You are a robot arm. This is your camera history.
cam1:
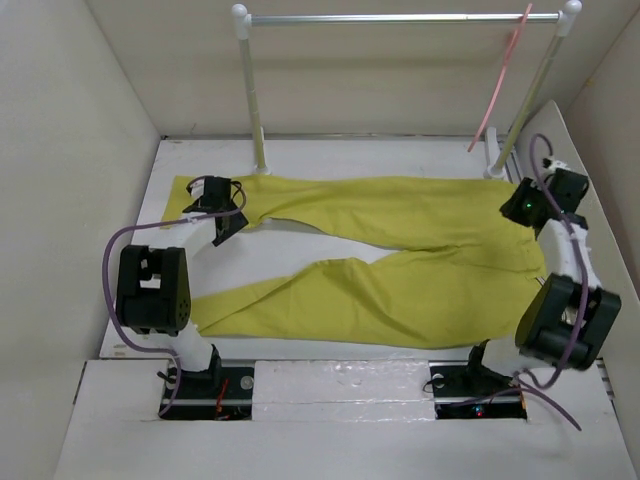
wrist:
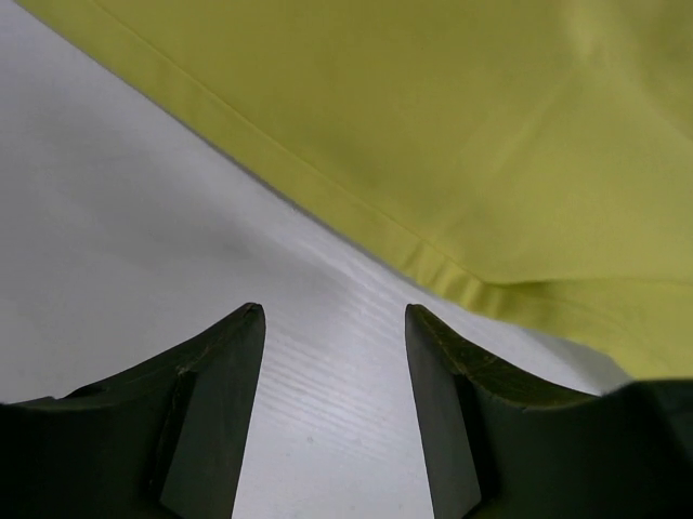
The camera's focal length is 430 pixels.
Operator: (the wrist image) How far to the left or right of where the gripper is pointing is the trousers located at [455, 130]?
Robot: That's 4.4 centimetres to the right.
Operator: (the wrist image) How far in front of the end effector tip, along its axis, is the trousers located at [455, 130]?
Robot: It's 5.3 centimetres.
